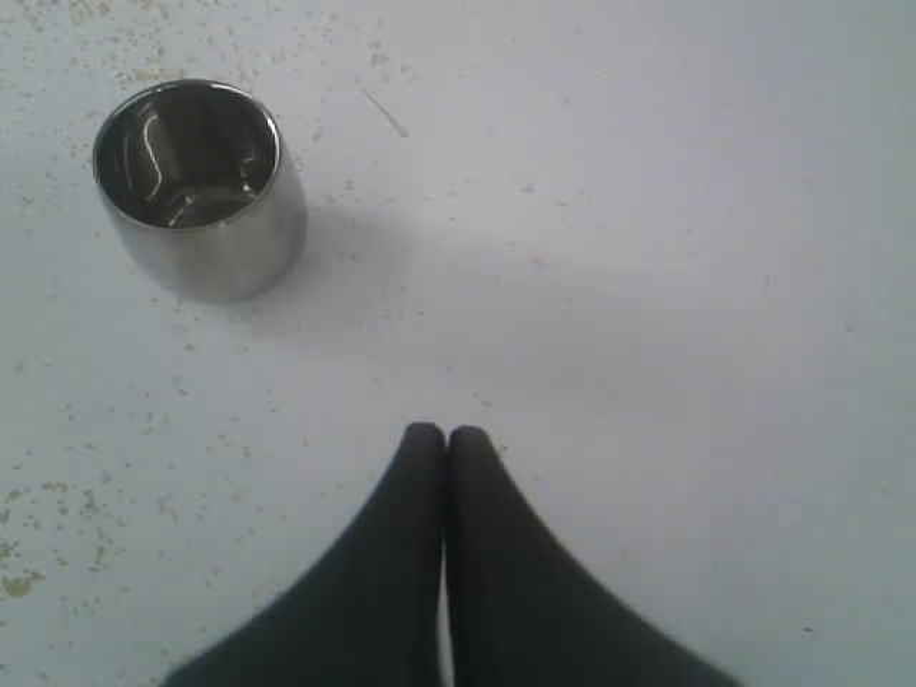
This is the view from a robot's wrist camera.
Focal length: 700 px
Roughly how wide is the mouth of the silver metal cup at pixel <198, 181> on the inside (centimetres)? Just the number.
7

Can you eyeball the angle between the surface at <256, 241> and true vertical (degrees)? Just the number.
1

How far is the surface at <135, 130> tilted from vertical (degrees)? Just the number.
15

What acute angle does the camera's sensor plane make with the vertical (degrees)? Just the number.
67

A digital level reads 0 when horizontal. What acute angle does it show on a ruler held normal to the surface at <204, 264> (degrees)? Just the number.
0

